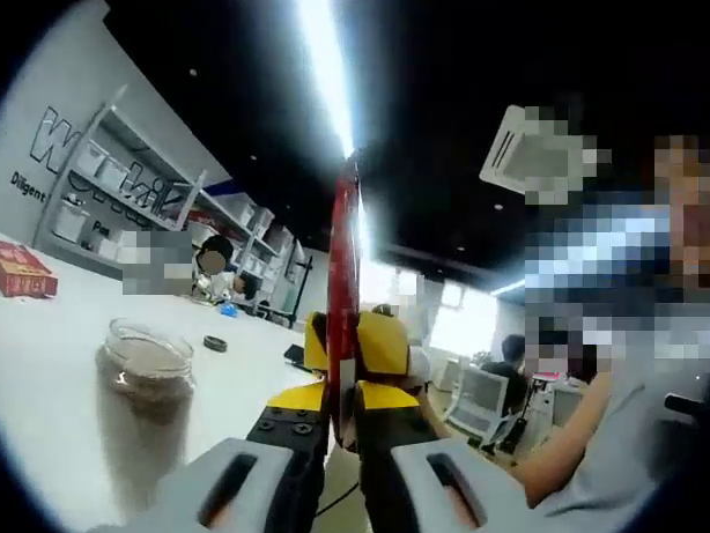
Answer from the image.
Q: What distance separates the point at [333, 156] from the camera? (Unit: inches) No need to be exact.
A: 104in.
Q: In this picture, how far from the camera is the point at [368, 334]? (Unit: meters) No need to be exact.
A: 0.11m.
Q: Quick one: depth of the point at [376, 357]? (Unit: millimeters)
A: 114mm.
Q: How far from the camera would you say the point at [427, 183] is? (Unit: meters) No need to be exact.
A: 2.62m.
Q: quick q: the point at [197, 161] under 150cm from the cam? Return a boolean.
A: False
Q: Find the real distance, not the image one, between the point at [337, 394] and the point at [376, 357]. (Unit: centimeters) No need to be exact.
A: 3cm.
